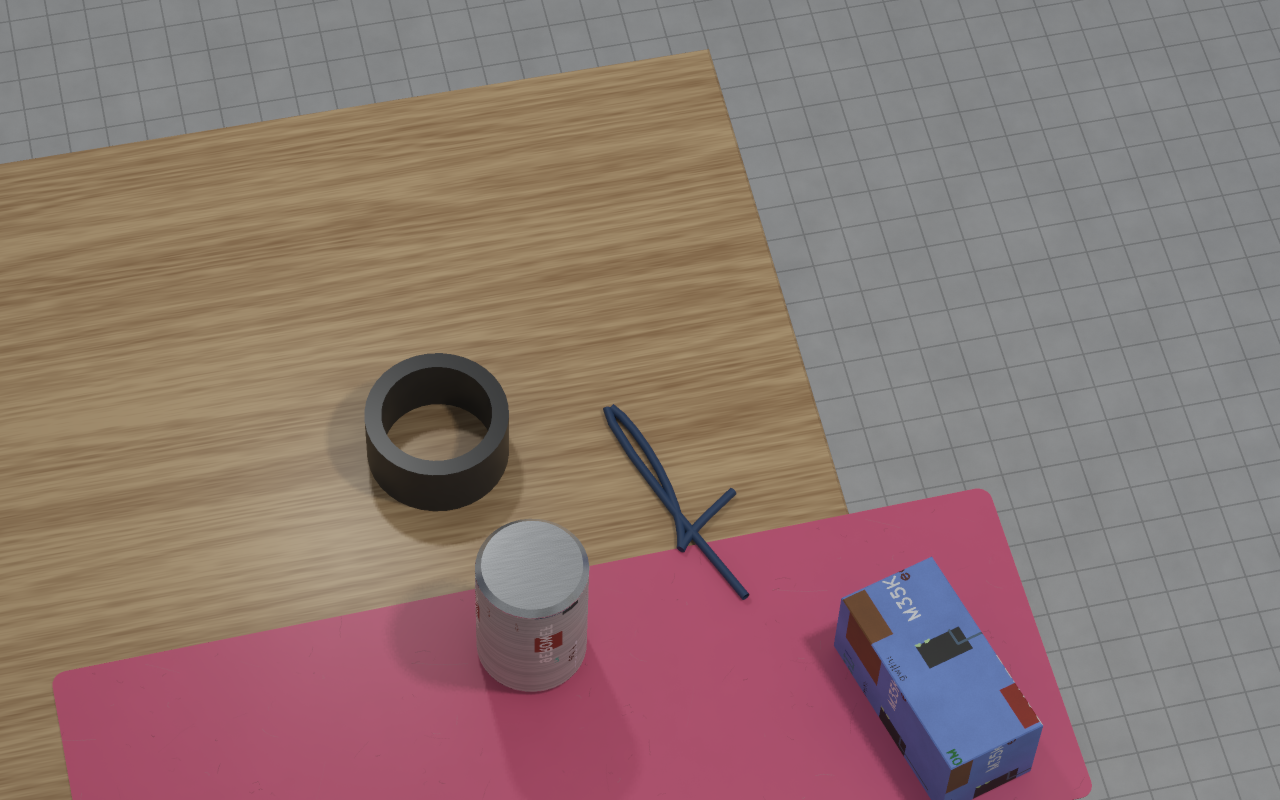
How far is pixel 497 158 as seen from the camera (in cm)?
253.0

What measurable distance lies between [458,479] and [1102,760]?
3.175 ft

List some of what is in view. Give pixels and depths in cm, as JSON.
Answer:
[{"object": "can", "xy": [531, 604], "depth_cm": 220.3}]

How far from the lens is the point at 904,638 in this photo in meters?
2.247

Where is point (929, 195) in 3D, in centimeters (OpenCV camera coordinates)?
(28.8, -20.4, 342.4)

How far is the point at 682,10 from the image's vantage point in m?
3.541

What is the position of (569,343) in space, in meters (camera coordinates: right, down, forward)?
(-0.050, -0.040, 2.444)

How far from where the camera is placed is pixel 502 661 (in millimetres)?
2263

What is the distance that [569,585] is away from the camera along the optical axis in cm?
221.1

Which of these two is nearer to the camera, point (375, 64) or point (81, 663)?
point (81, 663)

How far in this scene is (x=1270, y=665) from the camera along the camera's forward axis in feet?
10.333

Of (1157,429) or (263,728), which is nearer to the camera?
(263,728)

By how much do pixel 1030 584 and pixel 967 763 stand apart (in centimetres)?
99.9

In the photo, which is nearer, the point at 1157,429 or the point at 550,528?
the point at 550,528

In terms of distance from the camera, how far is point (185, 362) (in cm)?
242.6

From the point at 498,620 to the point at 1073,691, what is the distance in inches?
40.93

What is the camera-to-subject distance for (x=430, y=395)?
2403mm

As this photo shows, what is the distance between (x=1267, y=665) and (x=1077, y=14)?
76.9 cm
